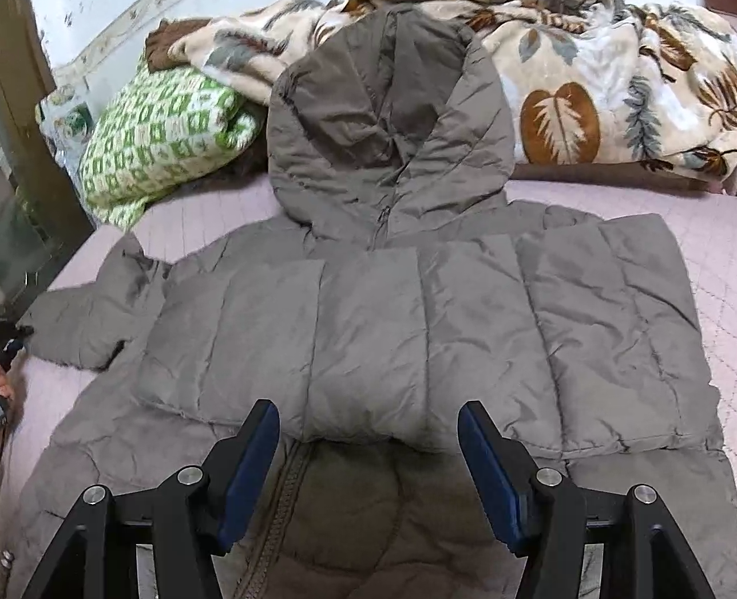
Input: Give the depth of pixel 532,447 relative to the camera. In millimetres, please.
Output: Estimated at 151 millimetres.
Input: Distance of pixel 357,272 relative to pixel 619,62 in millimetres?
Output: They're about 458 millimetres apart.
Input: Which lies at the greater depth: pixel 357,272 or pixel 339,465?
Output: The more distant is pixel 357,272.
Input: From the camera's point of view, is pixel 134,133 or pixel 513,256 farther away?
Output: Probably pixel 134,133.
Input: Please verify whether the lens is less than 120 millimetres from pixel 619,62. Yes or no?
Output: no
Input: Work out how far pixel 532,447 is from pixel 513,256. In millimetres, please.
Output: Roughly 140 millimetres in a straight line.
